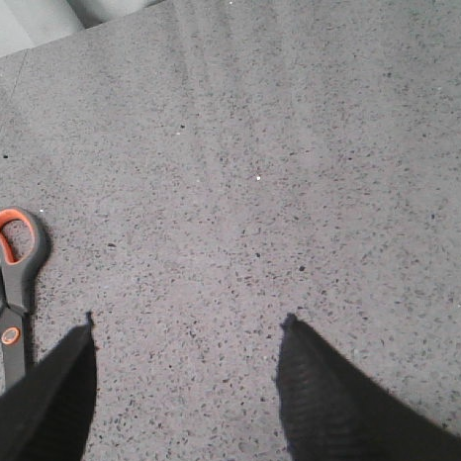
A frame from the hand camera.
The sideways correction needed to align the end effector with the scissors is 12.2 cm to the left.
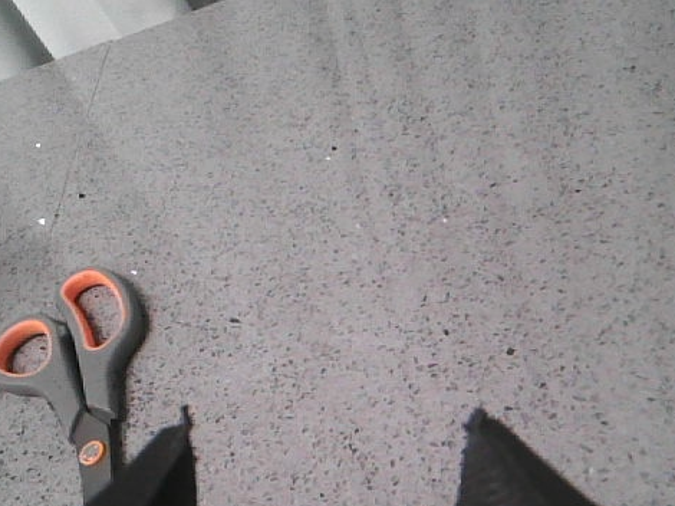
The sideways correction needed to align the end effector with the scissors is 11.5 cm to the left.
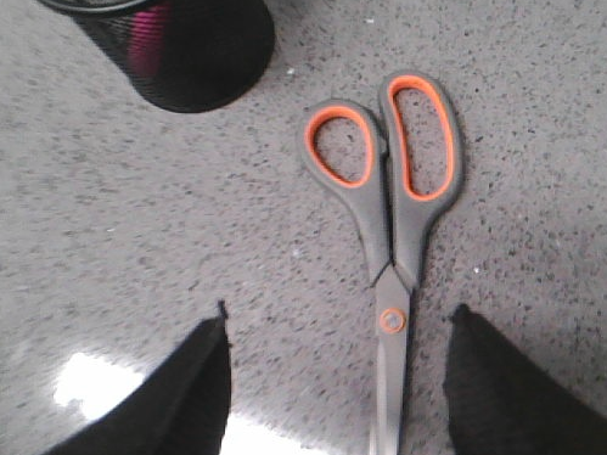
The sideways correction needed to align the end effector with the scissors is 2.4 cm to the right.
